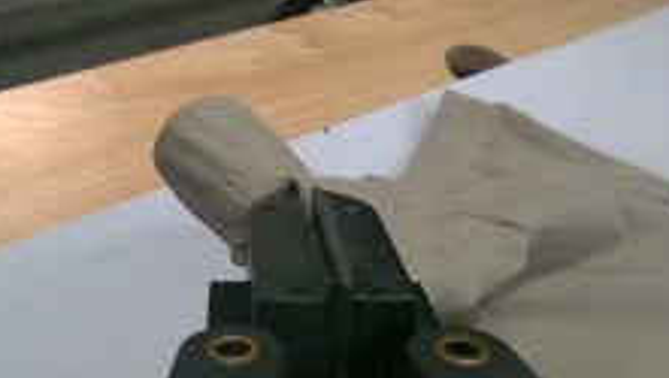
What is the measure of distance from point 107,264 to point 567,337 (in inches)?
7.18

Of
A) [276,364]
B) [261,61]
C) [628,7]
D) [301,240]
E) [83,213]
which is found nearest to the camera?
[276,364]

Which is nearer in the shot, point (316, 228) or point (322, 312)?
point (322, 312)

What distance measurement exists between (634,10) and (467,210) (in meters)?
0.320

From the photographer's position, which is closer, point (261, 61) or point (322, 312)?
point (322, 312)

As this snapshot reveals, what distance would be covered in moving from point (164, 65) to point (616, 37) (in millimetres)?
288

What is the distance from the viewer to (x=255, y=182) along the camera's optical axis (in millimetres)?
129

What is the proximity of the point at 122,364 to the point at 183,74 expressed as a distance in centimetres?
18.7

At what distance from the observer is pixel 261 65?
37.3cm

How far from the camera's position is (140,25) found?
156.7 centimetres

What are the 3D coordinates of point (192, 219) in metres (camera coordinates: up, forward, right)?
(-0.012, 0.258, -0.057)

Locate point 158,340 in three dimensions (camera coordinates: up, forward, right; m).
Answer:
(-0.052, 0.217, -0.060)

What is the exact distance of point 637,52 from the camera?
44.6 centimetres

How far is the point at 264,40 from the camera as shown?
15.36 inches

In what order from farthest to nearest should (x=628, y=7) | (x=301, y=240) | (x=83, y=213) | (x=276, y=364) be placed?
(x=628, y=7) → (x=83, y=213) → (x=301, y=240) → (x=276, y=364)

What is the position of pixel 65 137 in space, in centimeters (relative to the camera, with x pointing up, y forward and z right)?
(2.5, 29.6, -12.7)

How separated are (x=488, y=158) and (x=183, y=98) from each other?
0.507 ft

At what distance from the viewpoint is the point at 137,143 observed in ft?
1.004

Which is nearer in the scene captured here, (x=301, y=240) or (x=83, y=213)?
(x=301, y=240)

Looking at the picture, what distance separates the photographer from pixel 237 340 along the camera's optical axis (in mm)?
75

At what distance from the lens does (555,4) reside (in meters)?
0.512

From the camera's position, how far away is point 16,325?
0.205 meters

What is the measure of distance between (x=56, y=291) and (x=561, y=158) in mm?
243
